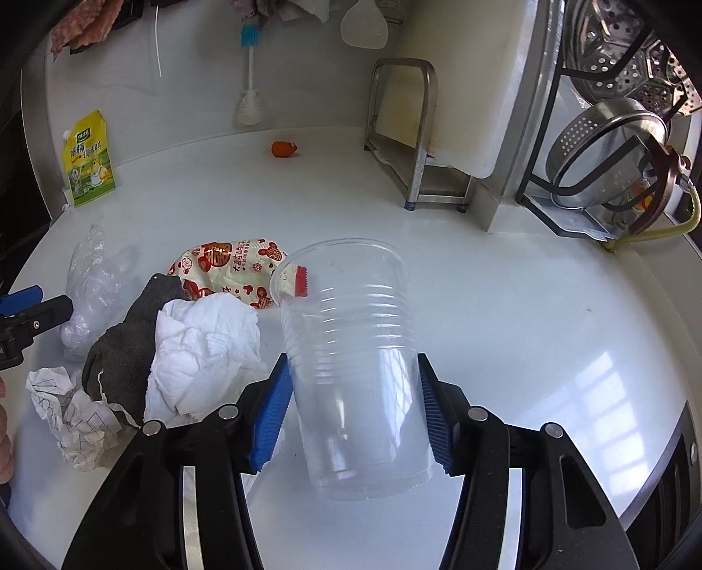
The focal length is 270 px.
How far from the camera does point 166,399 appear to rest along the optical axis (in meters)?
0.10

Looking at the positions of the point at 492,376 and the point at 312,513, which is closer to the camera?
the point at 312,513

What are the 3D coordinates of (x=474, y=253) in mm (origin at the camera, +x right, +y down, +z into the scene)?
(120, -45, 244)

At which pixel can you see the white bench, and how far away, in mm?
(504,307), 200 mm

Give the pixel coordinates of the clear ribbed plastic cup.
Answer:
[351, 347]

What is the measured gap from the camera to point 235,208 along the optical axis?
269 mm

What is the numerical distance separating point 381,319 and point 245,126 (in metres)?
0.44

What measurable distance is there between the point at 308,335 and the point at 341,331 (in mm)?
13

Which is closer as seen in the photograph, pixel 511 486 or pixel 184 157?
pixel 511 486

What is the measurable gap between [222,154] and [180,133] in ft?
0.31

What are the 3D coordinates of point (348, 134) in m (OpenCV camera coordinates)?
(-0.007, -0.284, 0.404)

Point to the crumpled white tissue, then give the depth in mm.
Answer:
(206, 347), 114 mm

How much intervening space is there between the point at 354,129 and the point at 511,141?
0.923ft

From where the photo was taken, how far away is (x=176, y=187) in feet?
1.03

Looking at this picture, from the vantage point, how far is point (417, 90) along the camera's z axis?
8.47 inches

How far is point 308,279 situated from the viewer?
0.10 metres

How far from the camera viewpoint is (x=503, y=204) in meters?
0.25

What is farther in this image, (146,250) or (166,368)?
(146,250)

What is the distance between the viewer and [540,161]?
20.4 centimetres

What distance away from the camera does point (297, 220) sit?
0.842ft
